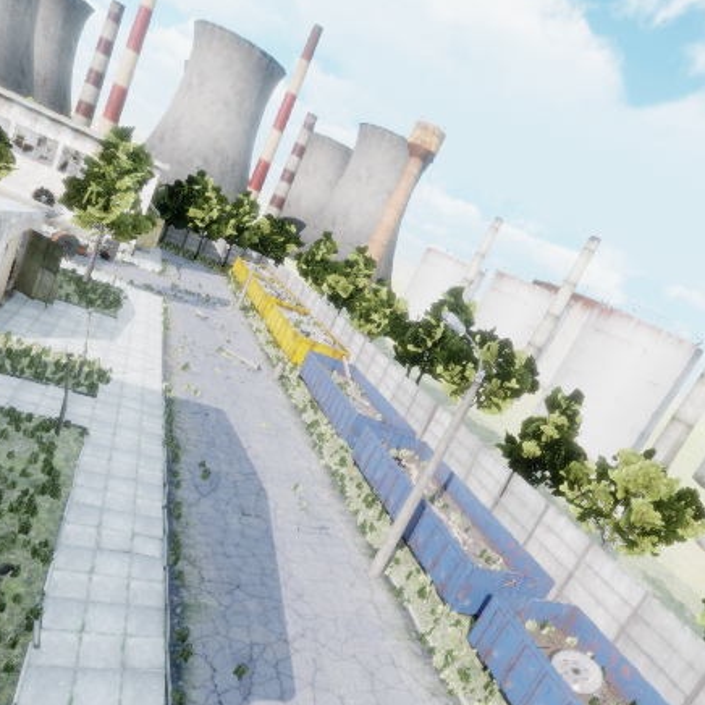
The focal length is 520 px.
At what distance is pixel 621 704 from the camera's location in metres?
17.0

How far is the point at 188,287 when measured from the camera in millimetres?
54323

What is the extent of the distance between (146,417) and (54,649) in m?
13.0

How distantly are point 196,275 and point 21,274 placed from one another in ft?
105

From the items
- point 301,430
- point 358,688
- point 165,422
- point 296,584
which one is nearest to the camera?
point 358,688

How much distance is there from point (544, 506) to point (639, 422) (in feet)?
138

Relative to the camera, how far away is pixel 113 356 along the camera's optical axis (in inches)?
1124

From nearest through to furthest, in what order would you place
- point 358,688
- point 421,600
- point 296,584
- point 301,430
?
1. point 358,688
2. point 296,584
3. point 421,600
4. point 301,430

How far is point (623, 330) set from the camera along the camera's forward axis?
6054 cm

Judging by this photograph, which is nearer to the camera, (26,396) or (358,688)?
(358,688)

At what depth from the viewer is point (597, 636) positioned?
18768mm

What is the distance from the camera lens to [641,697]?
16897 millimetres

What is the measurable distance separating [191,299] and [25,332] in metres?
23.5

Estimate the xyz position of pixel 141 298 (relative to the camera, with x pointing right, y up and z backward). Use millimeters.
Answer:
(-17319, 4349, -42193)

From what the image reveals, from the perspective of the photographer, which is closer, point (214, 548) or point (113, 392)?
point (214, 548)

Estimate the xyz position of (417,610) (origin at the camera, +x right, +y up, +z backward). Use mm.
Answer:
(2420, -9645, -18995)

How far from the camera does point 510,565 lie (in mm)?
23092

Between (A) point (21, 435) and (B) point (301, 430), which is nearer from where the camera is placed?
(A) point (21, 435)

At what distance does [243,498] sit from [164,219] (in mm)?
56224

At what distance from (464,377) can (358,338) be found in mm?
14000

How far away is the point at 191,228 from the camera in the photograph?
72047 millimetres

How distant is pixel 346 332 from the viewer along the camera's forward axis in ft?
174

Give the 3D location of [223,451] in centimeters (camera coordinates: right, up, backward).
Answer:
(-602, -468, -2384)
